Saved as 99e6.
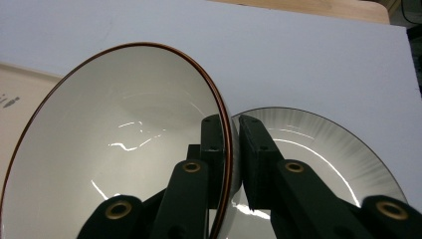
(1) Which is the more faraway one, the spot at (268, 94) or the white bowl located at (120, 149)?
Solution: spot at (268, 94)
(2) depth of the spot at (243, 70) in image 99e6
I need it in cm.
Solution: 28.4
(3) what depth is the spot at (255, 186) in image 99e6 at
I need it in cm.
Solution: 7.6
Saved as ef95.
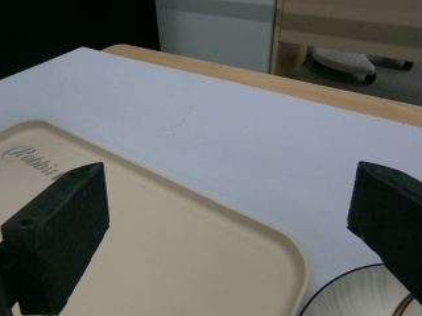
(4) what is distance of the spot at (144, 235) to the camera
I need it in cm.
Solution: 23.3
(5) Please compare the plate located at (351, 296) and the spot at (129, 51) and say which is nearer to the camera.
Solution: plate located at (351, 296)
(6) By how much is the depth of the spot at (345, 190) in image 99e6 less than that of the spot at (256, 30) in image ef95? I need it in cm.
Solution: 118.1
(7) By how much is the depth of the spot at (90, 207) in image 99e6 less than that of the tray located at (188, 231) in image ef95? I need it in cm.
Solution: 8.8
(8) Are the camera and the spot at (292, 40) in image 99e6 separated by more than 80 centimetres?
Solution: No.
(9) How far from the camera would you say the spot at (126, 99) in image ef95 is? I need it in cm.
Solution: 42.0
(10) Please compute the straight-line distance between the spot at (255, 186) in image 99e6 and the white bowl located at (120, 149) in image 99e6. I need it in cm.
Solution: 12.6
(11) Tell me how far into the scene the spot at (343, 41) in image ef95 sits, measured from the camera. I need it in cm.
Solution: 124.2
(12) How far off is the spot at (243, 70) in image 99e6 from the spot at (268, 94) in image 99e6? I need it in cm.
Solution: 5.0
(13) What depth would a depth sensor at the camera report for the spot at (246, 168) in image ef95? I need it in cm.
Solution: 29.4
